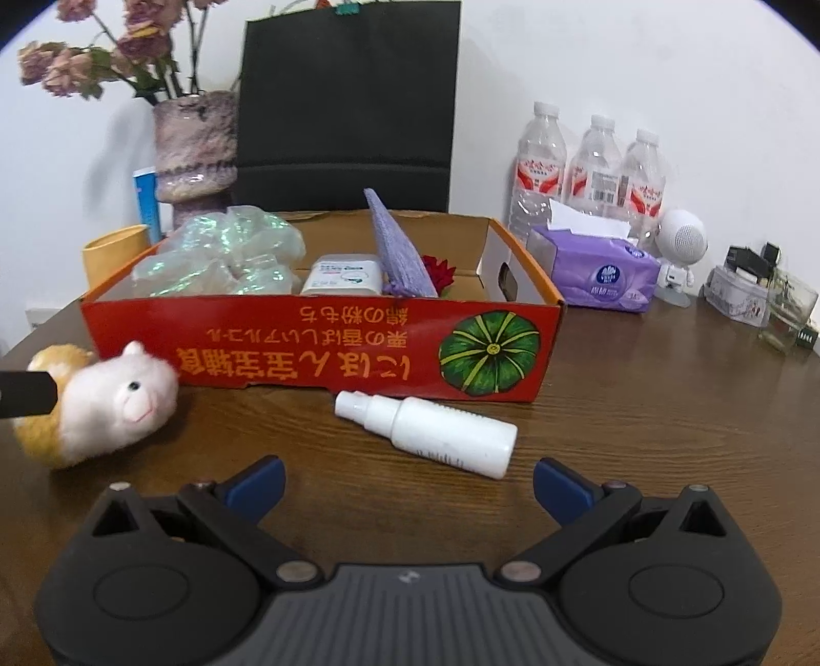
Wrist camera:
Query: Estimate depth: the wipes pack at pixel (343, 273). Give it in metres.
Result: ~0.291 m
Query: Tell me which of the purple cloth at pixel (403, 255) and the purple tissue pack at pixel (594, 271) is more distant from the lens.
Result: the purple tissue pack
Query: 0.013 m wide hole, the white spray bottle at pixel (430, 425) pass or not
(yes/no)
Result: no
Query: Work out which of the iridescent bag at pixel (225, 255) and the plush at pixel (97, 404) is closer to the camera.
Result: the plush
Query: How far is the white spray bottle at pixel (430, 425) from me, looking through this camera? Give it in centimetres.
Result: ~18.5 cm
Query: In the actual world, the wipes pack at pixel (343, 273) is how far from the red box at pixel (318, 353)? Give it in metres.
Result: ~0.099 m
